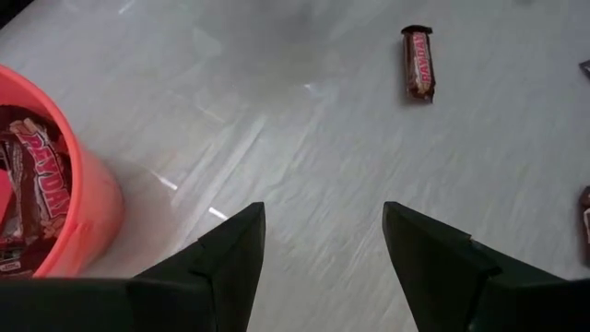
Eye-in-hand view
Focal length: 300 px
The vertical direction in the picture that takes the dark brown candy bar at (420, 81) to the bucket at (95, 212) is down.
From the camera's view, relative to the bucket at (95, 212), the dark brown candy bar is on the right.
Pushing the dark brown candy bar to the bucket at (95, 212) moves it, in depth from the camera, closer
